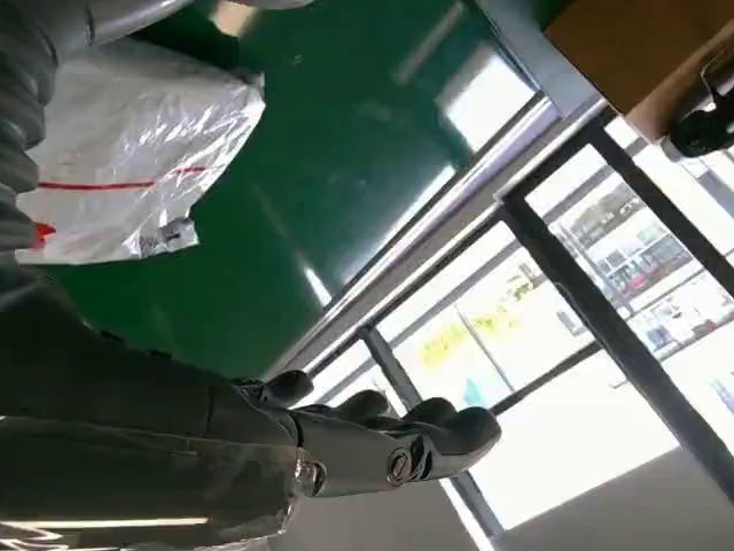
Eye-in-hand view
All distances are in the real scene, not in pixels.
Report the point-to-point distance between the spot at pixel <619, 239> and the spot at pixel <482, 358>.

Around 3.4 feet.

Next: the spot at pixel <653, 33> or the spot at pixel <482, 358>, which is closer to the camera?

That's the spot at pixel <653, 33>.

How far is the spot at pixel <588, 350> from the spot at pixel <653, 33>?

The distance is about 8.3 feet.

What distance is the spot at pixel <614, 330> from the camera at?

Approximately 8.5 feet.

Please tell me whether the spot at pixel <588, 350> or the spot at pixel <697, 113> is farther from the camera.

The spot at pixel <588, 350> is farther.

